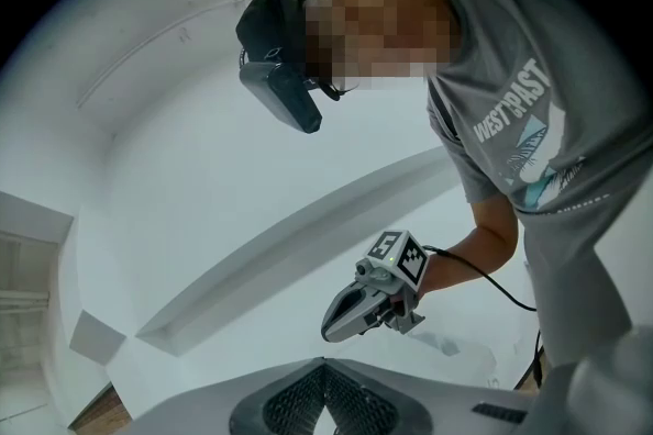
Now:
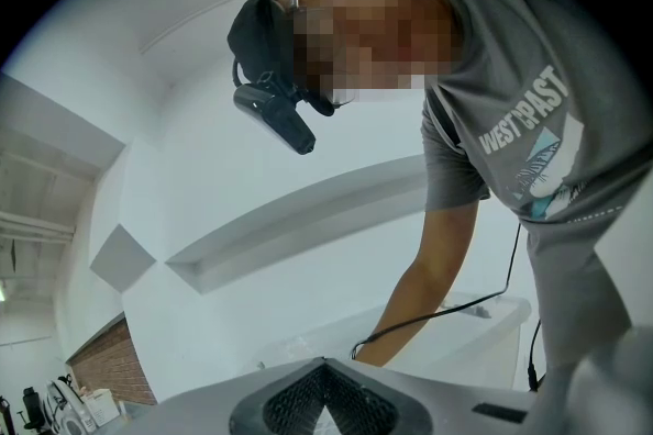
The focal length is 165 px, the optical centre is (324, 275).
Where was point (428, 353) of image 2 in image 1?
[416, 369]
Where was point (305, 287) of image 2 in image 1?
[277, 333]
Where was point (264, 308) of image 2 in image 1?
[243, 361]
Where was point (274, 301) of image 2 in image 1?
[251, 353]
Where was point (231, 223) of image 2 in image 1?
[187, 287]
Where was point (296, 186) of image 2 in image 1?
[241, 238]
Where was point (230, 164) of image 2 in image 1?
[174, 223]
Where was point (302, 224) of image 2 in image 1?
[261, 269]
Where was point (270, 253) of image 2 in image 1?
[236, 305]
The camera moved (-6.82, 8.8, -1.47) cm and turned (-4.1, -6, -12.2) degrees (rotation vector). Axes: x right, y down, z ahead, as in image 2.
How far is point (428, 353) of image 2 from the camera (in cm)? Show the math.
In image 1: (416, 369)
Lens distortion: too large to triangulate
Depth ~ 51.3 cm
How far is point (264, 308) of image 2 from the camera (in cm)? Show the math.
In image 1: (243, 361)
Lens distortion: too large to triangulate
Depth ~ 59.9 cm
